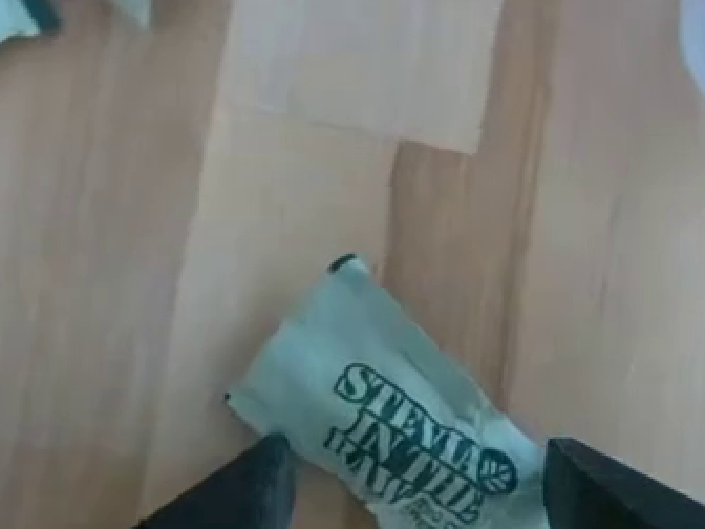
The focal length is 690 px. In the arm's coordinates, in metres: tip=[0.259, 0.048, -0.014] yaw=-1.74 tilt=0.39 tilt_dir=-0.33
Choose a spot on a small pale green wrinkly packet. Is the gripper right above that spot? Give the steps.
Small pale green wrinkly packet: at (382, 412)
Going straight down, the gripper lands at: (434, 475)
Error right in the picture ≈ -0.008 m
Error up in the picture ≈ 0.011 m
Picture right, in the arm's axes = (cos(yaw), sin(yaw)) = (cos(-1.74), sin(-1.74)) = (-0.168, -0.986)
Picture up, in the arm's axes = (-sin(yaw), cos(yaw)) = (0.986, -0.168)
Move = error right * picture right + error up * picture up = -0.008 * (-0.168, -0.986) + 0.011 * (0.986, -0.168) = (0.012, 0.006) m
Goal = tip + move = (0.259, 0.048) + (0.012, 0.006) = (0.271, 0.054) m
Length of the move = sqrt(0.012^2 + 0.006^2) = 0.013 m
Lined up (within 0.02 m)? 0.013 < 0.02, so yes
